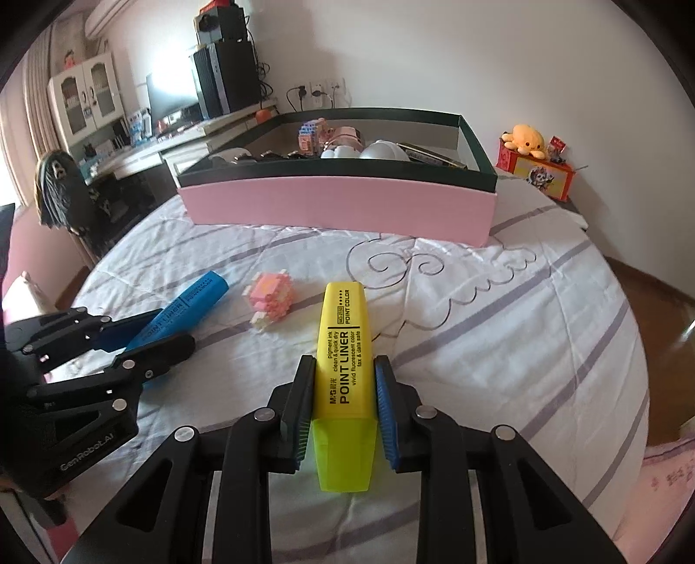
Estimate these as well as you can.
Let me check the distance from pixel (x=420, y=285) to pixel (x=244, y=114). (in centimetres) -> My estimate is 117.7 centimetres.
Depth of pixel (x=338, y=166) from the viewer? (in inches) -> Estimated at 6.5 inches.
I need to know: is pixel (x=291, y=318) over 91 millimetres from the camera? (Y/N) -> Y.
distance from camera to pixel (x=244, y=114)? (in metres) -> Close to 0.903 metres.
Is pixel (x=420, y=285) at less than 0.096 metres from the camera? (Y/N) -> N.
